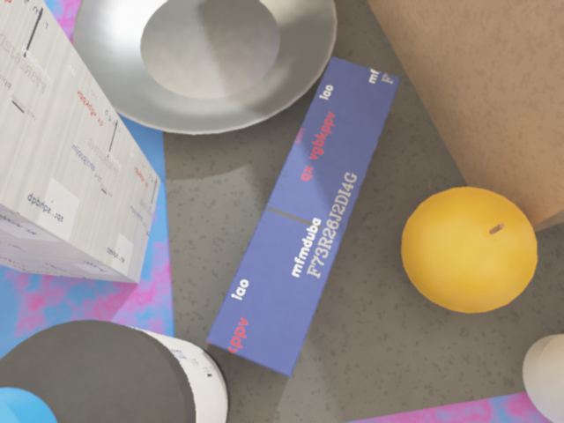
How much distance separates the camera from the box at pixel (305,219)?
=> 9.0 inches.
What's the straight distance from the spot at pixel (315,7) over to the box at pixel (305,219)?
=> 6.7 inches.
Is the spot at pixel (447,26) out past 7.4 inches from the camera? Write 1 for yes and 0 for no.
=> 1
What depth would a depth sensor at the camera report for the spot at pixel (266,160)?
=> 11.2 inches.
